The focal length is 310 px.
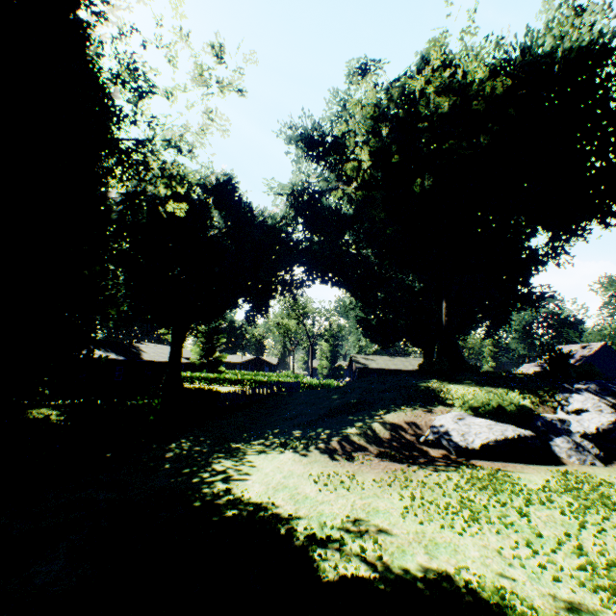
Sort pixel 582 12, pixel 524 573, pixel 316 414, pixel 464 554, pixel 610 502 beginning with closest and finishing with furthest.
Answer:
1. pixel 524 573
2. pixel 464 554
3. pixel 610 502
4. pixel 316 414
5. pixel 582 12

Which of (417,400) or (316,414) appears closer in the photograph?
(417,400)

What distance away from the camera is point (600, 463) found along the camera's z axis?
11.2m

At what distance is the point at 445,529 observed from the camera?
5875 mm

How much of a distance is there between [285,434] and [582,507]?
9.94m

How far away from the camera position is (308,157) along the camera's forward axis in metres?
33.6

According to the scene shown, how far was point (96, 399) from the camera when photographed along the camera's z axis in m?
22.8

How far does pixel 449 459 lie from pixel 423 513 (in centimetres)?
512

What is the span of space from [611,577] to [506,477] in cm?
481

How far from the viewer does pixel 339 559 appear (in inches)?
190

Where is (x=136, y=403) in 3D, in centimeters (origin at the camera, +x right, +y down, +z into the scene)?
(-787, 438, 1410)

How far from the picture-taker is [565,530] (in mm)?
6117

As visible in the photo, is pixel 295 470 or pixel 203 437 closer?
pixel 295 470

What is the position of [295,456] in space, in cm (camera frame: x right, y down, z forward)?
(-40, 491, 1016)

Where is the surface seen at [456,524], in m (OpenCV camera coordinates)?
(2.96, 4.30, 6.13)

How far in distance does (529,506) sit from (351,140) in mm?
25821

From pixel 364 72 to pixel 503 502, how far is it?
36192 mm

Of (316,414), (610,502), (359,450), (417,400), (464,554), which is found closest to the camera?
(464,554)

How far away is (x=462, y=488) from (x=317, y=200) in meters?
26.8

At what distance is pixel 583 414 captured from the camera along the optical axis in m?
13.1

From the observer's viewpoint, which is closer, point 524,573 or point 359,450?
point 524,573

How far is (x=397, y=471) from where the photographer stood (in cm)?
923

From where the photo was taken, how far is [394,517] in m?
6.27
